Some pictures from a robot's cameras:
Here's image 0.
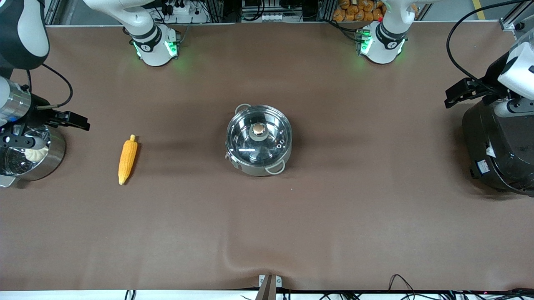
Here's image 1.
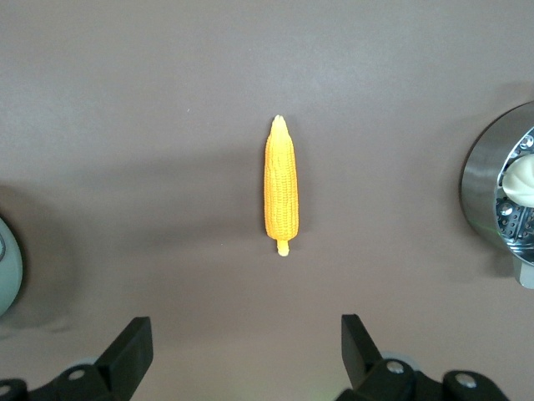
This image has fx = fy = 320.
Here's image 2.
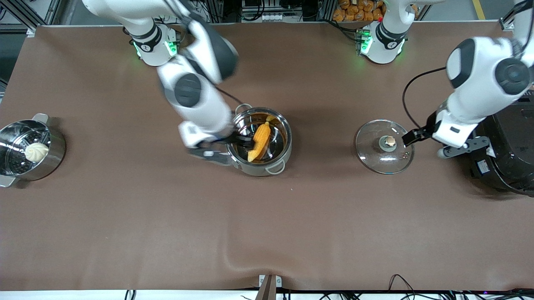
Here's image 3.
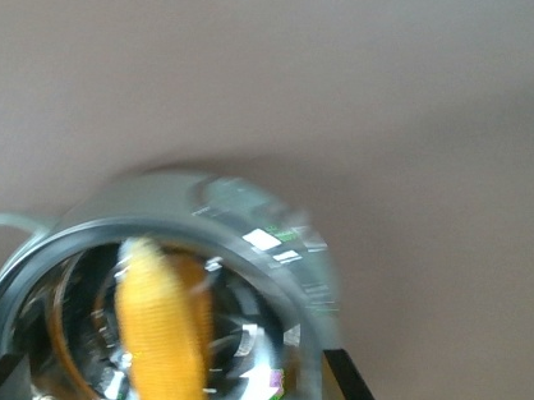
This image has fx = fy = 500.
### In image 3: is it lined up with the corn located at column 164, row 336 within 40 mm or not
no

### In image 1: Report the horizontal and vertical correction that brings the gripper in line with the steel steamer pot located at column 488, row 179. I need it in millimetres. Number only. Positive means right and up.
(+314, +58)

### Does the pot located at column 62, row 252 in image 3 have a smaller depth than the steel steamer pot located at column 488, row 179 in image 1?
yes

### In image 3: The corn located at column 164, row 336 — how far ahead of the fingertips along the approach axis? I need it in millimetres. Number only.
153

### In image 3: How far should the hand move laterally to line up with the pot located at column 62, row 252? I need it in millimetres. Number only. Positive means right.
-79

